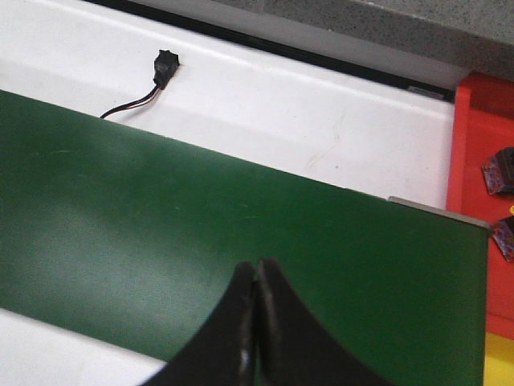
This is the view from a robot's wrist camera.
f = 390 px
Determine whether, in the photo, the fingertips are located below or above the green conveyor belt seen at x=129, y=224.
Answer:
Below
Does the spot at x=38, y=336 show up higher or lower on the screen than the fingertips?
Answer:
Lower
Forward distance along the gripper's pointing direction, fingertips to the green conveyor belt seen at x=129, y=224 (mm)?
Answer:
151 millimeters
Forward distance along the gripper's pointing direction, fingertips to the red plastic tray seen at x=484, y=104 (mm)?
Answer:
308 millimeters
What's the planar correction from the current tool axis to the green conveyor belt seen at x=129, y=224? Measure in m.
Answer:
Left 0.090 meters / down 0.052 meters
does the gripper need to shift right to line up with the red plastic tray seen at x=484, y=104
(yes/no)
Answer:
Yes
